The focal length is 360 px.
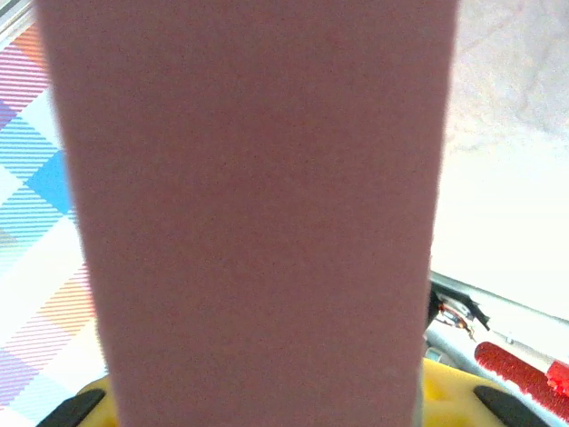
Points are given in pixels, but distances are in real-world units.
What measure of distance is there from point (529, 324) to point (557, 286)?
0.12 metres

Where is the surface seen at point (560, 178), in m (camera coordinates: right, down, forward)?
(0.147, -0.019, 0.190)

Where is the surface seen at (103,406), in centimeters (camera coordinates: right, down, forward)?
(-3.1, 3.2, 5.9)

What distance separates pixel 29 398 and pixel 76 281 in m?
0.25

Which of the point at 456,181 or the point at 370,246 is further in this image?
the point at 456,181

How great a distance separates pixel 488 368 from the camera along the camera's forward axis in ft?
1.58

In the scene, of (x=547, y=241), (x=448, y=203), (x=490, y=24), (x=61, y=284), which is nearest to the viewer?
(x=490, y=24)

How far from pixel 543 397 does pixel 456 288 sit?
0.15 m

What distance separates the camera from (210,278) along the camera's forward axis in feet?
0.16

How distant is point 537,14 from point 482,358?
486 millimetres

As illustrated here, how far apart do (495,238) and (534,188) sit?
0.287ft

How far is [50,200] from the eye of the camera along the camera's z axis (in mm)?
667

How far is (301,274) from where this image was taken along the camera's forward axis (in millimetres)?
51

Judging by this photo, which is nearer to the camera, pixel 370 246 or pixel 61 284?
pixel 370 246

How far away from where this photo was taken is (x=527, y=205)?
0.744 ft

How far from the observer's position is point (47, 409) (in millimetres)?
707

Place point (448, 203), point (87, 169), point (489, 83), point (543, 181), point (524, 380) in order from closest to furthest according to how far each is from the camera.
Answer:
point (87, 169) → point (489, 83) → point (543, 181) → point (448, 203) → point (524, 380)

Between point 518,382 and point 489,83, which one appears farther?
point 518,382

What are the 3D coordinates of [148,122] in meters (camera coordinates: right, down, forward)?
(-0.017, -0.011, 0.043)

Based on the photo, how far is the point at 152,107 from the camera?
0.04 meters

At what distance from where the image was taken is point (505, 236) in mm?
275

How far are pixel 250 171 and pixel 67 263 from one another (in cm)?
77.2

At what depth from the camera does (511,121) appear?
0.604 feet
